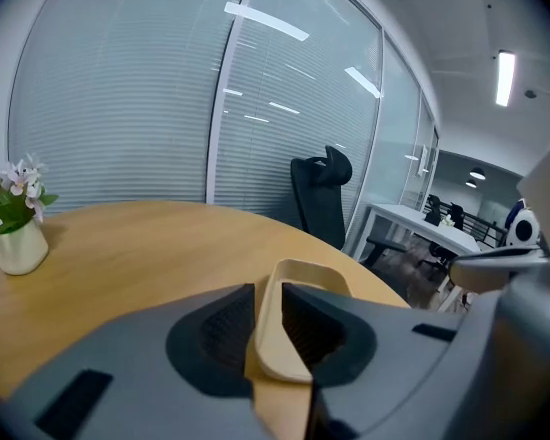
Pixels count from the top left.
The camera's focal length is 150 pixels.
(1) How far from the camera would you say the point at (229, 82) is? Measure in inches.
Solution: Its depth is about 17.5 in.
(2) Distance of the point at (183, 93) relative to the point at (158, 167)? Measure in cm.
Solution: That's roughly 29.4 cm.
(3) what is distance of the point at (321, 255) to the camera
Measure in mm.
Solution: 357 mm or so.
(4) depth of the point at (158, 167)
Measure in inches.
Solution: The point at (158, 167) sits about 18.3 in away.
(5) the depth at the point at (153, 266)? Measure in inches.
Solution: Depth: 8.2 in.
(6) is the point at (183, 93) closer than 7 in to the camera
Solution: No.
